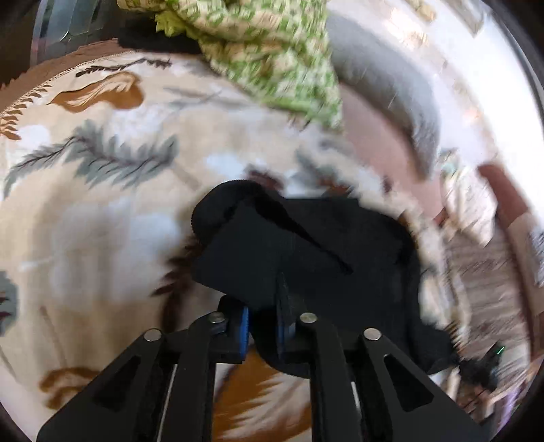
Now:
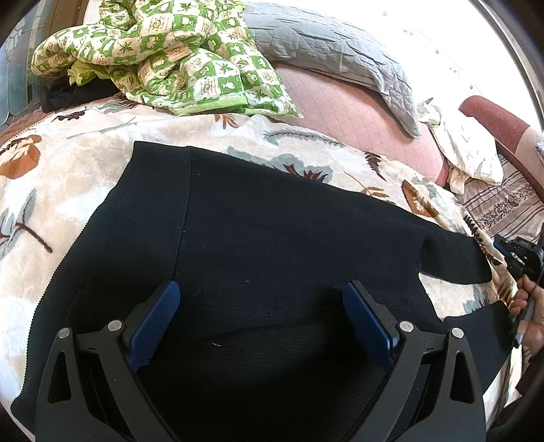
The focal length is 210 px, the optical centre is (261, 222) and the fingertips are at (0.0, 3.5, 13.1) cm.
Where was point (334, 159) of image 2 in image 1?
[360, 178]
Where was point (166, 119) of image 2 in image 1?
[253, 107]
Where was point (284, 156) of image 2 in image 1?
[328, 167]
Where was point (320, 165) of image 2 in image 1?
[350, 180]
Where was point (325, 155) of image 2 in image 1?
[355, 173]
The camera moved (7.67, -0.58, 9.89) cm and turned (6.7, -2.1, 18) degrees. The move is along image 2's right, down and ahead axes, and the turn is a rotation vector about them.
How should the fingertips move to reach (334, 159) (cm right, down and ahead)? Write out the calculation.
Match in image 1: (360, 178)
Lens distortion: too large to triangulate
Estimated depth ≈ 32.5 cm
Right of the camera ≈ 12.2 cm
Down from the camera ≈ -10.5 cm
Offset = (right, down, depth) − fingertips = (12.2, -10.5, 32.5) − (0.0, 3.5, 13.1) = (12.2, -14.0, 19.4) cm
Between the fingers? no
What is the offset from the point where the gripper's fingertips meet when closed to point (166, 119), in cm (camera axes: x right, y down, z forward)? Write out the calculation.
Match in image 1: (253, 107)
Lens distortion: too large to triangulate
Estimated depth ≈ 20.8 cm
Right of the camera ≈ -11.1 cm
Down from the camera ≈ -12.1 cm
Offset = (right, down, depth) − fingertips = (-11.1, -12.1, 20.8) − (0.0, 3.5, 13.1) = (-11.1, -15.6, 7.7) cm
Between the fingers? no
